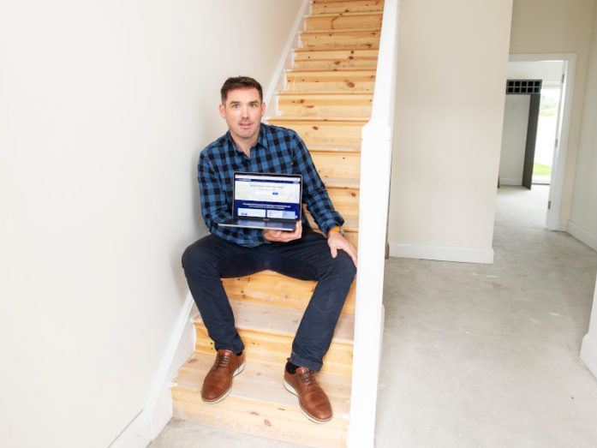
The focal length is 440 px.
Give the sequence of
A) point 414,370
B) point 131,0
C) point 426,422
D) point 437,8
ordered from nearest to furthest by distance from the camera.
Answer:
point 131,0
point 426,422
point 414,370
point 437,8

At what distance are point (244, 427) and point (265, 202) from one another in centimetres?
78

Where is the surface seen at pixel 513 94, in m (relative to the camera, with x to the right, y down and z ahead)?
(3.63, -2.18, 7.39)

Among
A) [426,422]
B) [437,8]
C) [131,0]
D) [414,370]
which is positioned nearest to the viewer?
[131,0]

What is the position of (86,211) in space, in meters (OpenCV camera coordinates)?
(-0.56, -0.03, 1.17)

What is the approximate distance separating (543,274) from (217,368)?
2569mm

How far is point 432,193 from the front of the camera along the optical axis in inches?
136

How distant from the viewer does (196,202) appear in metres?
1.80

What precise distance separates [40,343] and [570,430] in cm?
173

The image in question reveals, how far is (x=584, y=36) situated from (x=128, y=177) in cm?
426

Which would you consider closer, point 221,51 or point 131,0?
point 131,0

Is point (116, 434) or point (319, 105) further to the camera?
point (319, 105)

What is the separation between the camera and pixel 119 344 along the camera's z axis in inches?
52.7

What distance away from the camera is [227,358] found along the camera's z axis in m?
1.58

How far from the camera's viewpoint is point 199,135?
5.93 ft

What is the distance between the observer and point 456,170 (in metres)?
3.38

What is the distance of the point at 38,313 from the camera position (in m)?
1.03

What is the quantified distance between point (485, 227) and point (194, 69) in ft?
8.38

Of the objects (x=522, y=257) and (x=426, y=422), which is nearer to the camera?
(x=426, y=422)

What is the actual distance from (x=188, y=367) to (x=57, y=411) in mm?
609

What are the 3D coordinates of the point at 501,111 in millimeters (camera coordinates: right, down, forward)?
(1485, -821, 3206)

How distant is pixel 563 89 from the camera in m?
4.19

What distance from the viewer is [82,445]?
1.20 metres
